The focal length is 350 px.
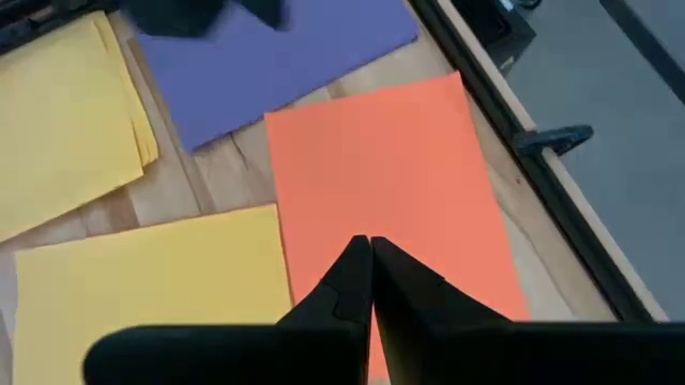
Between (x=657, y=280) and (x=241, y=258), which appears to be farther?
(x=657, y=280)

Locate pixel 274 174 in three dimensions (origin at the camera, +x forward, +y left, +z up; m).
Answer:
(0.395, 0.076, 0.022)

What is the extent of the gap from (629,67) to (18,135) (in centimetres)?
155.3

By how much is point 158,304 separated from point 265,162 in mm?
193

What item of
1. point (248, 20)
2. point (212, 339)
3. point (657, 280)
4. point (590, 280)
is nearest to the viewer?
point (212, 339)

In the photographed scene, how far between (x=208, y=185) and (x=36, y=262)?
0.697 ft

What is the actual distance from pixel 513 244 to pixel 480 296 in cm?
6.5

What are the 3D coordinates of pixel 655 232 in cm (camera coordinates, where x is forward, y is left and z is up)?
(102.5, -93.4, -11.4)

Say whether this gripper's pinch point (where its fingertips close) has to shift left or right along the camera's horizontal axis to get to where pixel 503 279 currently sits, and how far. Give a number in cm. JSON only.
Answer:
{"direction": "right", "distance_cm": 15.5}

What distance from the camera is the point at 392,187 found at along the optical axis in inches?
15.04

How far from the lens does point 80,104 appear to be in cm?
42.1

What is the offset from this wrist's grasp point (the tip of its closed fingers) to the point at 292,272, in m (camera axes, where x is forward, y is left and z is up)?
(0.263, 0.063, -0.065)

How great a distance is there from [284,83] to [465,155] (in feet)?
0.739

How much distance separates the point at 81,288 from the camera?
1.254 ft

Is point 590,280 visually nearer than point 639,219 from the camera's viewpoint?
Yes

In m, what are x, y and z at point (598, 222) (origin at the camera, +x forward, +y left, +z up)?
(0.349, -0.260, -0.029)

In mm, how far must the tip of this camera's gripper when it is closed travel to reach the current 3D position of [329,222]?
272

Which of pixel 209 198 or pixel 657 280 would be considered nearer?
pixel 209 198

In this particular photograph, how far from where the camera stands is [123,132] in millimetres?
410

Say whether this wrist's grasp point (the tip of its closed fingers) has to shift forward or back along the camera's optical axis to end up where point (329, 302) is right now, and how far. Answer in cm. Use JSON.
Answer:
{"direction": "back", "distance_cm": 4.5}

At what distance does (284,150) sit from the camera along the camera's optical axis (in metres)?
0.399

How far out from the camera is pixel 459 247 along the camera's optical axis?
0.364 meters

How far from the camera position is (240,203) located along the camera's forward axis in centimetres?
39.1

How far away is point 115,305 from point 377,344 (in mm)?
286

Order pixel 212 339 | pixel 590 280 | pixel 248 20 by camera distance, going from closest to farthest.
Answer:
pixel 212 339 → pixel 590 280 → pixel 248 20

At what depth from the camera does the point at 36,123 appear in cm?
41.9

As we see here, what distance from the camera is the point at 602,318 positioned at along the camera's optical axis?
33.9cm
